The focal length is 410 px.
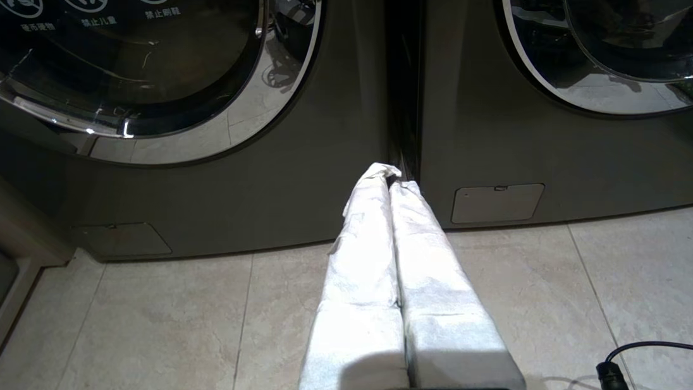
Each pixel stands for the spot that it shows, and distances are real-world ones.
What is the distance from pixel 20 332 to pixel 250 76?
738mm

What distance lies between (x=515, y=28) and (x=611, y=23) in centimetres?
13.2

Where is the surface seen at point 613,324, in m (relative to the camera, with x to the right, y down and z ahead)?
(0.470, 0.228, 0.722)

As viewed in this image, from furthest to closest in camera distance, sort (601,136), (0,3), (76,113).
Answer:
(601,136) > (76,113) > (0,3)

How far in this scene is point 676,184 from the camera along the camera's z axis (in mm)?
783

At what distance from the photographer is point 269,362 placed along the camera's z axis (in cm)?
74.7

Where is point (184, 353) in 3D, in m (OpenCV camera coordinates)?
(-0.305, 0.297, 0.775)

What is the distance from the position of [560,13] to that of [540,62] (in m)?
0.064

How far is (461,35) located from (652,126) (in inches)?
14.68

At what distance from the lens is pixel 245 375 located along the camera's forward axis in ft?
2.412

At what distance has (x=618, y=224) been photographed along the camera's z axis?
2.787ft

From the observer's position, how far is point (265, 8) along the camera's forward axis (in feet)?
1.639

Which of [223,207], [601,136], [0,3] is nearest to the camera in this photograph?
[0,3]

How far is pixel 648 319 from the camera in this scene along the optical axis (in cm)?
72.0

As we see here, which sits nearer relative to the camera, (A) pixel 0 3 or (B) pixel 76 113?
(A) pixel 0 3

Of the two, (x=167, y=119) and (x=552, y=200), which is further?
(x=552, y=200)

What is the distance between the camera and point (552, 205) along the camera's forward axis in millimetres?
806

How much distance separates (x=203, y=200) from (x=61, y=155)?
0.720ft

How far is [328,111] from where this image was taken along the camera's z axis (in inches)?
24.81

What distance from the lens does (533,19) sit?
1.681 feet

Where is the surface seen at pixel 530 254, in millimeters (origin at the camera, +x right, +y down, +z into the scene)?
(367, 118, 828)

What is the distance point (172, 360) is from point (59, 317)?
280 mm

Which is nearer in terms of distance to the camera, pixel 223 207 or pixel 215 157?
pixel 215 157
